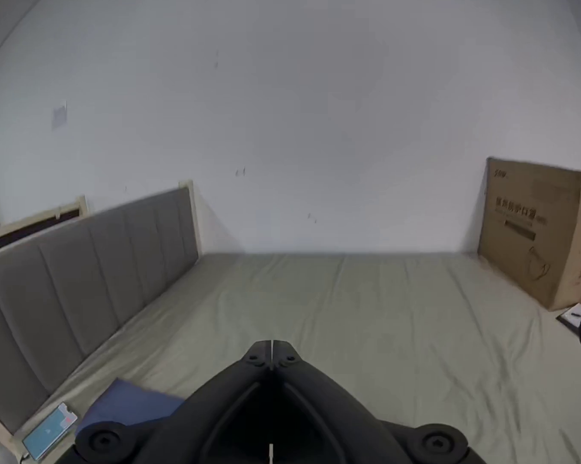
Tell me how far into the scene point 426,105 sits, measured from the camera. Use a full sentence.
Point 426,105 is at a depth of 36.5 inches.
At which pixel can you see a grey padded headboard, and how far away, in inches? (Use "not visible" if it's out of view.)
65,290, 16.3 inches
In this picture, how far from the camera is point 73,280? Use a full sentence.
Point 73,280 has a depth from the camera of 17.4 inches.
